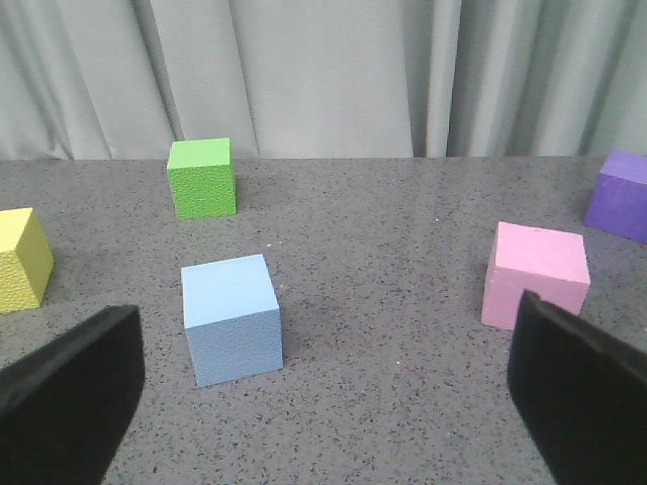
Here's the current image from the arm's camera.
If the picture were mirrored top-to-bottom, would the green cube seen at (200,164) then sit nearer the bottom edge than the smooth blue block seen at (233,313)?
Yes.

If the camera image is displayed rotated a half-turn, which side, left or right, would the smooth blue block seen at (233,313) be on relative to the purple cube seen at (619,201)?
Right.

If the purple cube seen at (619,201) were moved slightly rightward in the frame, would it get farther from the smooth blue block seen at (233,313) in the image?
Yes.

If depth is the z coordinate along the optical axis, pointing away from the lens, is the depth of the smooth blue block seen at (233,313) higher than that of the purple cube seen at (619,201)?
No.

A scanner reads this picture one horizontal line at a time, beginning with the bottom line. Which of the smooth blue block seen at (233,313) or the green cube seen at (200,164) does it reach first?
The smooth blue block.

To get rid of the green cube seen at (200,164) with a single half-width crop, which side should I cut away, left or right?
Left.

